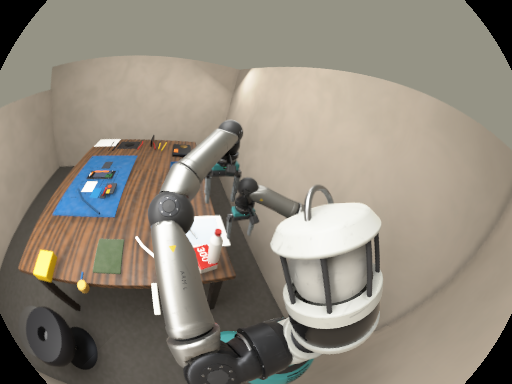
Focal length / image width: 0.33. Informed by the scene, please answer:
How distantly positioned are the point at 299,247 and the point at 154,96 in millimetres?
2927

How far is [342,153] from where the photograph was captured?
87.3cm

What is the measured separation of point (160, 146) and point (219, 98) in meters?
1.355

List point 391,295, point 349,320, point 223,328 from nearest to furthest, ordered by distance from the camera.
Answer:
point 349,320
point 391,295
point 223,328

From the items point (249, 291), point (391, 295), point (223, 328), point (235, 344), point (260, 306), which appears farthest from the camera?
point (249, 291)

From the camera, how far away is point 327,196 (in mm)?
204

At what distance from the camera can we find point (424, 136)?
17.63 inches

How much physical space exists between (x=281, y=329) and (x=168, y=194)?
315 mm

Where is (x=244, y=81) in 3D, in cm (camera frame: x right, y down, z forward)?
(-16.7, -160.3, 211.8)

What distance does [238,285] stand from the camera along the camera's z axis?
58.03 inches

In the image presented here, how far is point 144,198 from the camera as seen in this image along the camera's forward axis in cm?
103.9

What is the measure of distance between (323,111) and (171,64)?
93.47 inches

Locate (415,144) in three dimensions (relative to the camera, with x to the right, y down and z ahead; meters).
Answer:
(0.697, -0.208, 0.494)

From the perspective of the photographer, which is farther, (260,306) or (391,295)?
(260,306)

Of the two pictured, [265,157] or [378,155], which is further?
[265,157]

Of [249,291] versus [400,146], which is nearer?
[400,146]

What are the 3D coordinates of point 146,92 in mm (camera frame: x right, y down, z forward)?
(-1689, -1535, 1940)

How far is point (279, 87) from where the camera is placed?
54.71 inches

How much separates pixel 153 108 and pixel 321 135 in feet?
8.314

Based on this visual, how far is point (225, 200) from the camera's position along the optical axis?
2529mm

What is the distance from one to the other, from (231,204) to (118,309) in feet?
6.419

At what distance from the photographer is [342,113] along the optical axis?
0.845 meters

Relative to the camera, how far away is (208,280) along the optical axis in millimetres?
742
